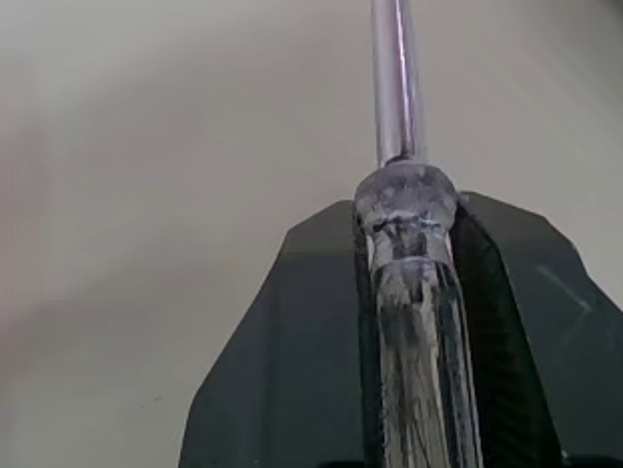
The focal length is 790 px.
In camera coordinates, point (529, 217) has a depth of 8.6 cm.
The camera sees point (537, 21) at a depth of 17.3 cm.
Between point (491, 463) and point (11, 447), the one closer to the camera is point (491, 463).
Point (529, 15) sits 17.4 cm from the camera.
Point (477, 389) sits 7.7 cm from the camera.
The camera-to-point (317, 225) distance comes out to 9.3 cm.
